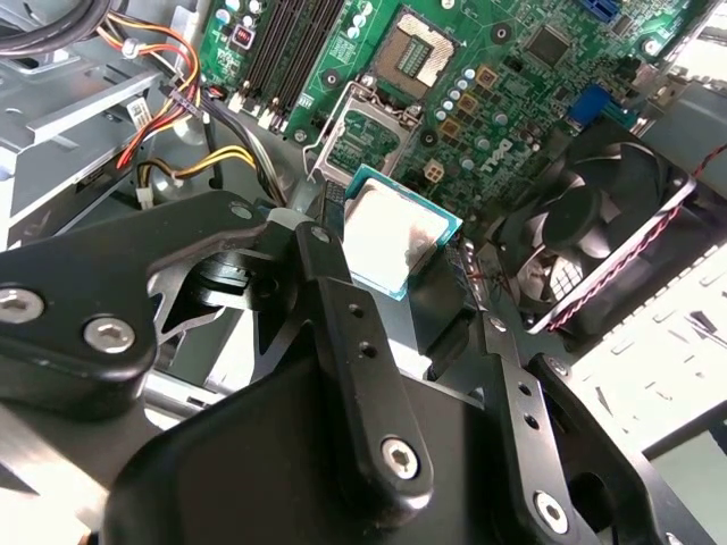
Range to the socket at pixel <366, 141> in meters? Digits only.

0.306

Estimate how far from the lens the fan at pixel <591, 239> is. (in meters) Digits only.

0.210

Am I right that the cpu at pixel <398, 233> is closer to the camera than the surface at <200, 39>, or not?

yes

The surface at <202, 311>: more than 0.048 m from the lens or not?

yes

